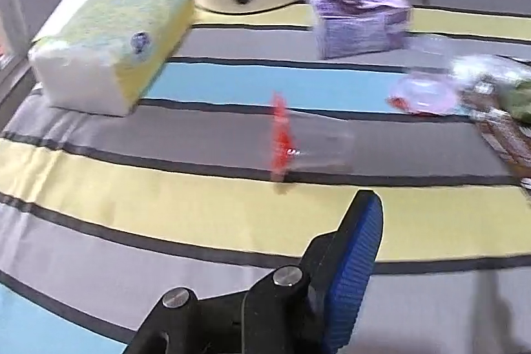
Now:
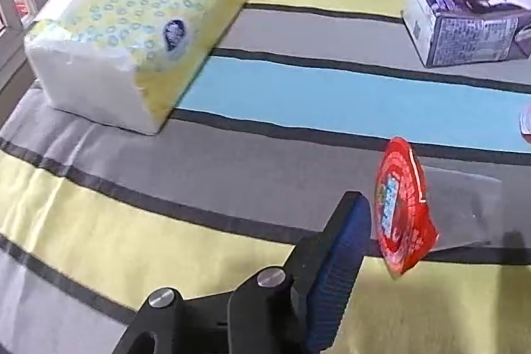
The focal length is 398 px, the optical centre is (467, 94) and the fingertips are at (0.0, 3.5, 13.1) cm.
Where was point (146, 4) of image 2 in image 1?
[120, 23]
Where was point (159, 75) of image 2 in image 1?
[131, 71]
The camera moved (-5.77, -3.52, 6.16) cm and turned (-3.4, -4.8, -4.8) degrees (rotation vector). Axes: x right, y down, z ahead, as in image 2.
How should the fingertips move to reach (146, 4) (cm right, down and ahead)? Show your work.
Match in image 1: (120, 23)
Lens distortion: too large to triangulate
Estimated depth ≈ 14.3 cm
Right of the camera ≈ -15.6 cm
Down from the camera ≈ -4.3 cm
From the fingertips = (right, down, depth) − fingertips = (-15.6, -4.3, 14.3) − (0.0, 3.5, 13.1) = (-15.6, -7.8, 1.2) cm
If I closed now, would that point be between the fingertips? no
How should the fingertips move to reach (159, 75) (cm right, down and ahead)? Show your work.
Match in image 1: (131, 71)
Lens distortion: too large to triangulate
Estimated depth ≈ 14.2 cm
Right of the camera ≈ -14.1 cm
Down from the camera ≈ -0.9 cm
From the fingertips = (right, down, depth) − fingertips = (-14.1, -0.9, 14.2) − (0.0, 3.5, 13.1) = (-14.1, -4.4, 1.1) cm
If I closed now, would that point be between the fingertips? no
